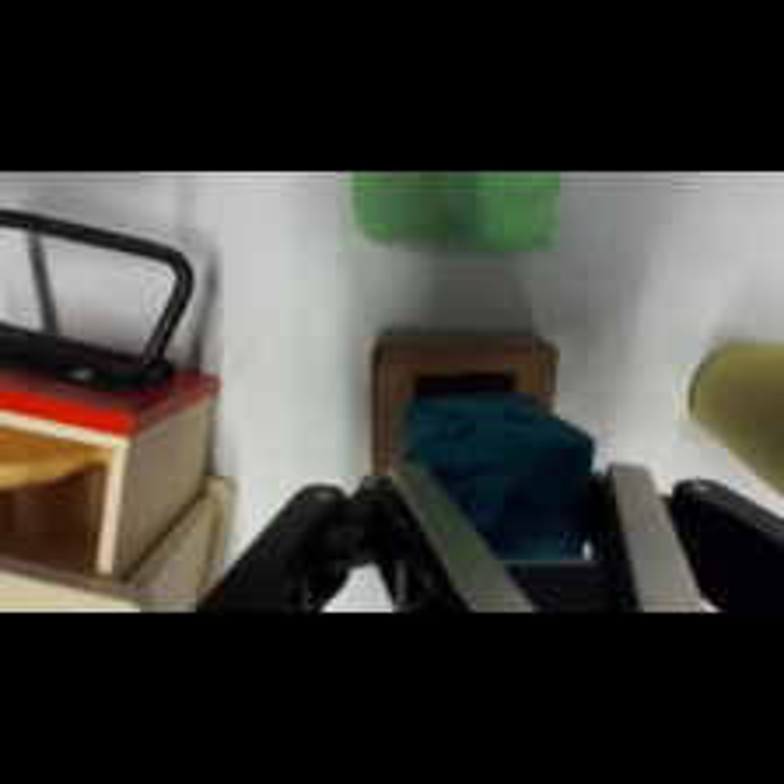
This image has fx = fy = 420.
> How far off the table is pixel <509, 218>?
About 0.032 m.
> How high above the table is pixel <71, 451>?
About 0.048 m.
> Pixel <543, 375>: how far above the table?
About 0.034 m.
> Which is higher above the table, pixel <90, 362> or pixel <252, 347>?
Pixel <90, 362>.
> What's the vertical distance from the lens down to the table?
About 0.235 m.
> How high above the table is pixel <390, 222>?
About 0.029 m.
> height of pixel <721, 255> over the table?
About 0.000 m.
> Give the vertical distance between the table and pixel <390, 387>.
About 0.039 m.
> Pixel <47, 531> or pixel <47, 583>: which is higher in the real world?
Pixel <47, 583>.
